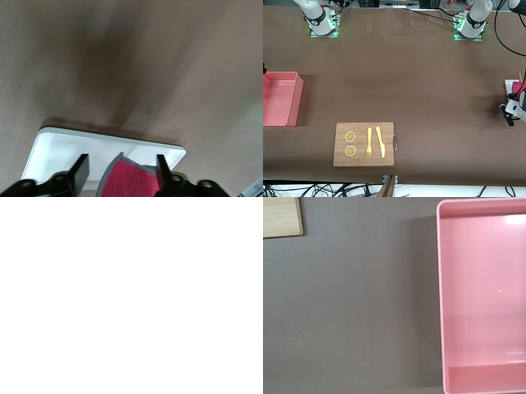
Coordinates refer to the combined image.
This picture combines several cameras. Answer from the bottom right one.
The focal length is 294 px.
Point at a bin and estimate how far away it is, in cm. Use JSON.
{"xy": [515, 389], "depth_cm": 50.1}
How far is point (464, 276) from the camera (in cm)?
55.8
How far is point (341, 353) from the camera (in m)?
0.583
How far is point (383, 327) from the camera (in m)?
0.574
